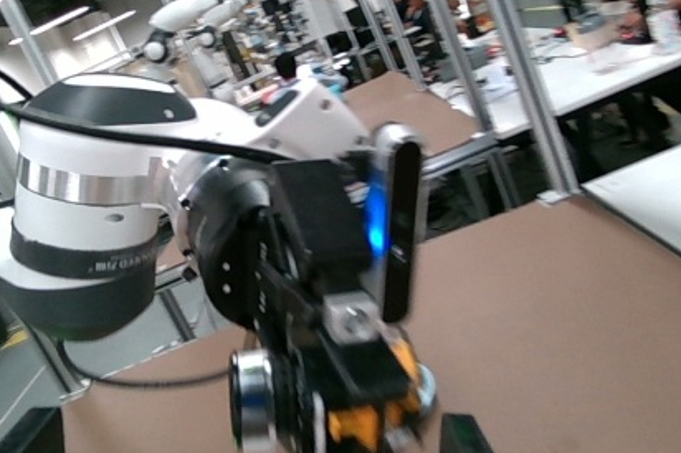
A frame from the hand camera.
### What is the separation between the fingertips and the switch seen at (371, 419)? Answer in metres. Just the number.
0.13

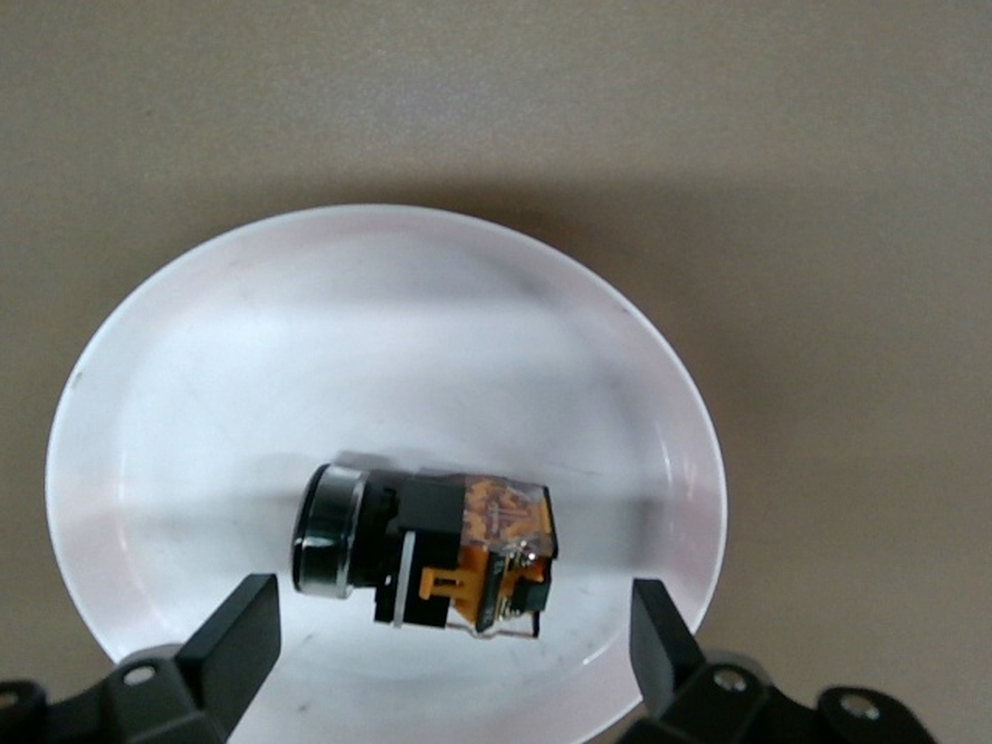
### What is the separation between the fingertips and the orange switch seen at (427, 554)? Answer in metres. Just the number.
0.02

